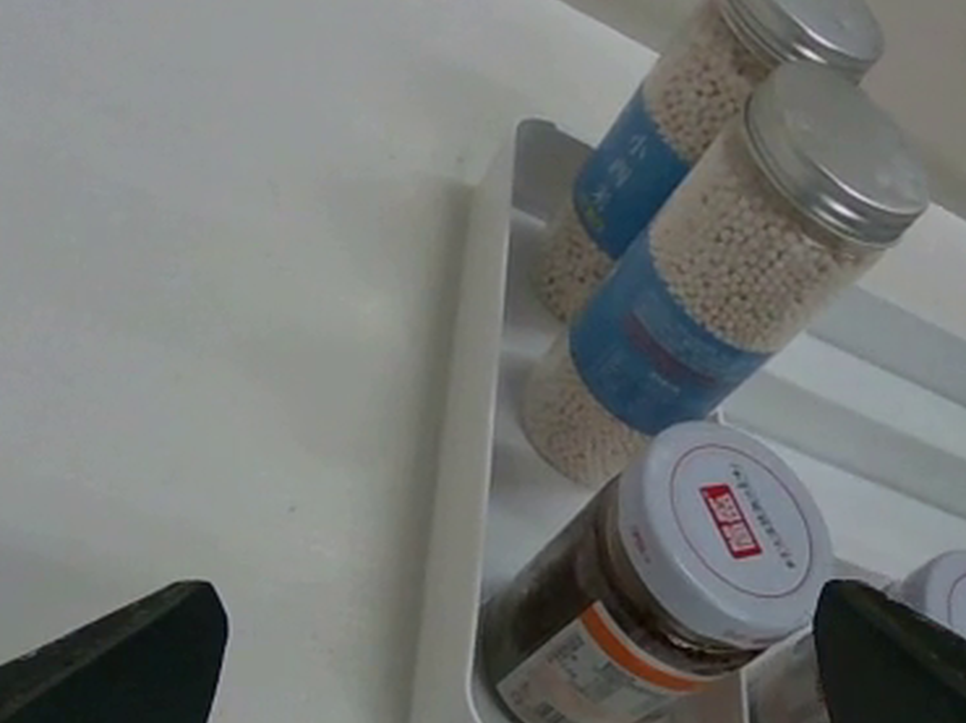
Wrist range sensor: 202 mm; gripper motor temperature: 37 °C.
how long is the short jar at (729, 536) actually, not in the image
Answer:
0.107 metres
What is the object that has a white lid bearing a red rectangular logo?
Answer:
It is a glass jar with dark contents.
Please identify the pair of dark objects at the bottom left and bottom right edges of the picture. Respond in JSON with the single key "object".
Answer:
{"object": "gripper fingers"}
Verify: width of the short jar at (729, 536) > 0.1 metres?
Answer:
No
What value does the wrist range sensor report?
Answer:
It reports 202 mm.
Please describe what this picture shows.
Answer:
The picture shows several lidded containers, including two with blue labels and silver lids, in a white tray beside a plain pale surface, with dark gripper fingers at the lower edges.
